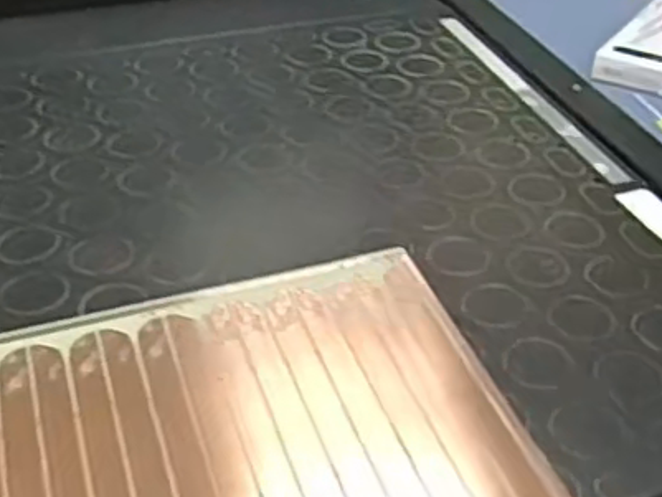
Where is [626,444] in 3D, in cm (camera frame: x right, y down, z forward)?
(15.9, 10.6, 49.0)

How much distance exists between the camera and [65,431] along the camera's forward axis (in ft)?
1.659

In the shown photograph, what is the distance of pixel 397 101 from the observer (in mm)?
807

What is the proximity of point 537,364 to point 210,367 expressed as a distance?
190mm

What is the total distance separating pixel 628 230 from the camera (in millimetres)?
651

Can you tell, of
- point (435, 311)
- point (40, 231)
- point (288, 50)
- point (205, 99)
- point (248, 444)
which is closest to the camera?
point (248, 444)

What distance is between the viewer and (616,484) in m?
0.468

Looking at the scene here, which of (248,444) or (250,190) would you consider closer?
(248,444)

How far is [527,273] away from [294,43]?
15.79 inches

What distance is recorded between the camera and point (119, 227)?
659 mm

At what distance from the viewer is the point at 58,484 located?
18.77 inches

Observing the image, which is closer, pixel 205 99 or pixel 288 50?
pixel 205 99

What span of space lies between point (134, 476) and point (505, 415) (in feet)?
0.655

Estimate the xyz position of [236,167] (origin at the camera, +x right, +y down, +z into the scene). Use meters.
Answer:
(-0.070, -0.061, 0.715)

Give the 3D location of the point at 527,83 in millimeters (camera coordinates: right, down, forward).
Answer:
(178, -148, 839)

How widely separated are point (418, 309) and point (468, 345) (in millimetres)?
42

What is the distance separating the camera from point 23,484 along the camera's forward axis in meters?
0.478

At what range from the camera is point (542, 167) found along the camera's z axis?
719mm

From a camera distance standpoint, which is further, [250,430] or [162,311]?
[162,311]

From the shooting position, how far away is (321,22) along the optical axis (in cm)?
94.6

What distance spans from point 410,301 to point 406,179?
0.144 m

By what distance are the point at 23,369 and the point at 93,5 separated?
0.567 meters

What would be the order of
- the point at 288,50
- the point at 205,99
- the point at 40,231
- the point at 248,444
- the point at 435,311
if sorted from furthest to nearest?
1. the point at 288,50
2. the point at 205,99
3. the point at 40,231
4. the point at 435,311
5. the point at 248,444
